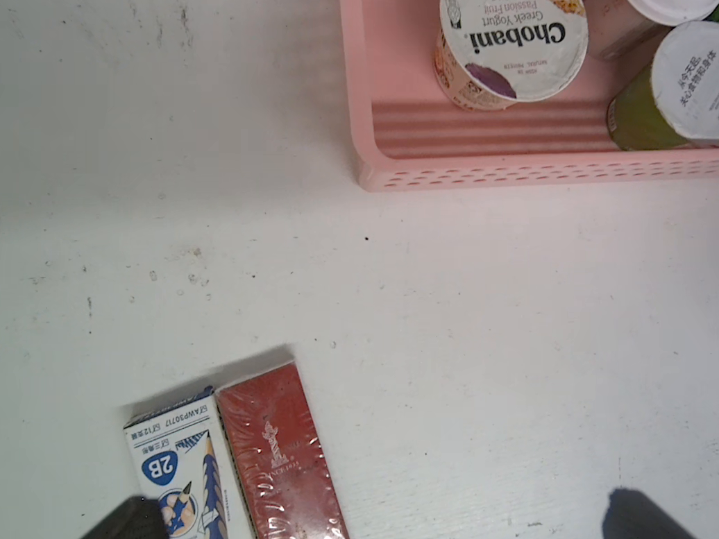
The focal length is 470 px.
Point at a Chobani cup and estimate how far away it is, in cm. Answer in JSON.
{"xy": [509, 53], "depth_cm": 26.9}
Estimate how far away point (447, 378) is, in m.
0.303
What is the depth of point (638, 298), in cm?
33.6
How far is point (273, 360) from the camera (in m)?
0.284
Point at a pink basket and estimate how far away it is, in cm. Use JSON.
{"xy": [421, 142], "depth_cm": 31.6}
